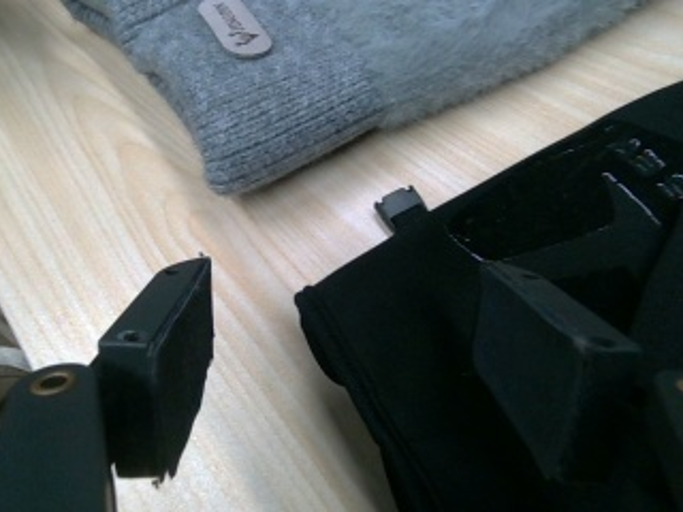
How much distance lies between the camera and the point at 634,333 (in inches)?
4.41

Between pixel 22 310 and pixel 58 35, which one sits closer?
pixel 22 310

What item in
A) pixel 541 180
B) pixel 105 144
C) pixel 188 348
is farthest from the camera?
pixel 105 144

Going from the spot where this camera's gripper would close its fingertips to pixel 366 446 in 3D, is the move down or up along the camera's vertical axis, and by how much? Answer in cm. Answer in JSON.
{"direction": "down", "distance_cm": 4.2}

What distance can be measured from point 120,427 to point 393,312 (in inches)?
2.79

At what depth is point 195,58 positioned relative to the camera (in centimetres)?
14.8

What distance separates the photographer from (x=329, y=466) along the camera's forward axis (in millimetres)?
117

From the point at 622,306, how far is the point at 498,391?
45mm

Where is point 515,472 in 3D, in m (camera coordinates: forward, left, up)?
(0.096, -0.035, -0.043)

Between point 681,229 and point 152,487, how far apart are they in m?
0.151

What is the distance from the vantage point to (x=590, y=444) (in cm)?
7.0

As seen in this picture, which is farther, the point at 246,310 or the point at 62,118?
the point at 62,118

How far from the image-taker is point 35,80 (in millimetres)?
208

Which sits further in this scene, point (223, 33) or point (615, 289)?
point (223, 33)

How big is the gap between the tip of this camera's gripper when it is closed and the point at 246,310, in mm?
40

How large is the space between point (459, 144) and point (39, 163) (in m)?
0.166

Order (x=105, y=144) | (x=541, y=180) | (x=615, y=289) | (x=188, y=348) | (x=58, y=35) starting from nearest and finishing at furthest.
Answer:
(x=188, y=348)
(x=615, y=289)
(x=541, y=180)
(x=105, y=144)
(x=58, y=35)

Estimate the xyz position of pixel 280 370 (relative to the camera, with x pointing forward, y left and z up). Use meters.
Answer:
(0.130, 0.017, -0.032)

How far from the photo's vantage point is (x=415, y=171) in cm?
15.8

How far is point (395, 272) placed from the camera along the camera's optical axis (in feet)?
0.411

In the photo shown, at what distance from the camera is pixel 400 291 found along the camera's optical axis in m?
0.122

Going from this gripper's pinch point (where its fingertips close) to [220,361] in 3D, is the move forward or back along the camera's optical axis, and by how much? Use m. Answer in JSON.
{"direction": "forward", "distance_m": 0.020}

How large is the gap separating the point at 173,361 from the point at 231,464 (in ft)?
0.200

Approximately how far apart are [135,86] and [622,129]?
185 millimetres

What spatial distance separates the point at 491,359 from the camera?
9.5cm

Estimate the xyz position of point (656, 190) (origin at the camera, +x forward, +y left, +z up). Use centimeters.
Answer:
(13.6, -8.6, 1.8)

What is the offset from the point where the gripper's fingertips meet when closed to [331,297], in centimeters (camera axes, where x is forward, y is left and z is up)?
(0.9, 0.1, -0.4)
